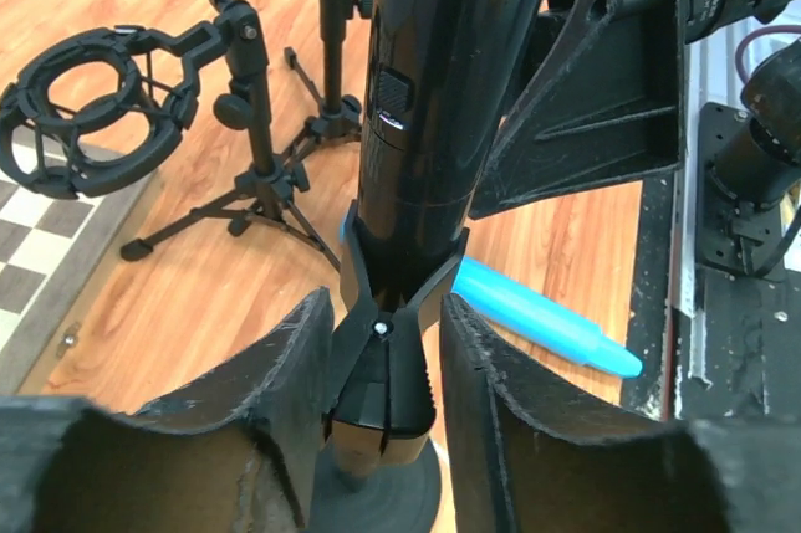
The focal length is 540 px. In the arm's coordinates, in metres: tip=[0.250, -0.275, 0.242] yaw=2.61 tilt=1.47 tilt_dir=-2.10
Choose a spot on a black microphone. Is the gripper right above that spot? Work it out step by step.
Black microphone: pixel (430, 100)
Spot straight below the gripper: (382, 315)
Gap right in the picture: about 0.009 m
Gap up in the picture: about 0.025 m
Picture right, in the arm's axes = (cos(yaw), sin(yaw)) = (cos(2.61), sin(2.61)) = (-0.862, 0.507)
Picture up, in the arm's axes = (-sin(yaw), cos(yaw)) = (-0.507, -0.862)
Move = gap right * picture right + gap up * picture up = 0.009 * (-0.862, 0.507) + 0.025 * (-0.507, -0.862) = (-0.020, -0.017) m
Goal = tip + move = (0.250, -0.275) + (-0.020, -0.017) = (0.230, -0.292) m
Distance to move = sqrt((-0.020)^2 + (-0.017)^2) = 0.026 m
Lined up (within 0.02 m)? 0.026 >= 0.02, so no
